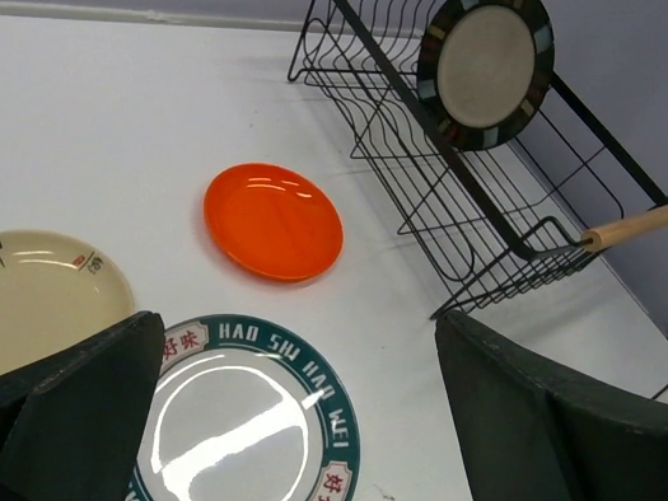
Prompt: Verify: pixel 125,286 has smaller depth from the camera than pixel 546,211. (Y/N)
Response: Y

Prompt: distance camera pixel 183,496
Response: 34.2 cm

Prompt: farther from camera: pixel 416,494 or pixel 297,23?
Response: Pixel 297,23

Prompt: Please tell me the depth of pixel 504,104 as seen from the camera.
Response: 67.9 cm

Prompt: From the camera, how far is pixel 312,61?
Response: 72.8 cm

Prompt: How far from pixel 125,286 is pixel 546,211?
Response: 62.4 cm

